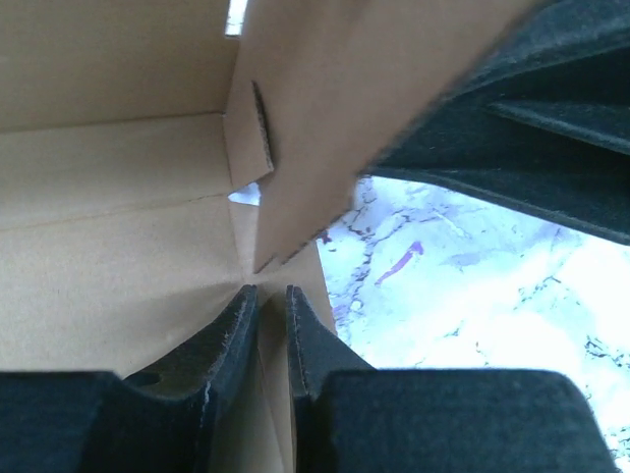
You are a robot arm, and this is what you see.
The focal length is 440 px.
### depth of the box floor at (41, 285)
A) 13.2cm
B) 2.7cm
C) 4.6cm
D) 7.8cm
A

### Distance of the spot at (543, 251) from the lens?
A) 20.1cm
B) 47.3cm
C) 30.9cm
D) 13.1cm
A

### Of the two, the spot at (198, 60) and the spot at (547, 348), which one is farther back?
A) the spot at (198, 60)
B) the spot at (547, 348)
B

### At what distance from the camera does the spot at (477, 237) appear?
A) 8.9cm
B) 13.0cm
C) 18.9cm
C

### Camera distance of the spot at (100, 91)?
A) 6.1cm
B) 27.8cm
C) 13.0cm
C

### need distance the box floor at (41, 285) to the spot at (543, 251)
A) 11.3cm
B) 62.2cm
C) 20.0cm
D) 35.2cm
C

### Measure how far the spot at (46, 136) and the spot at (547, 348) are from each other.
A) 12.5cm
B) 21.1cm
B

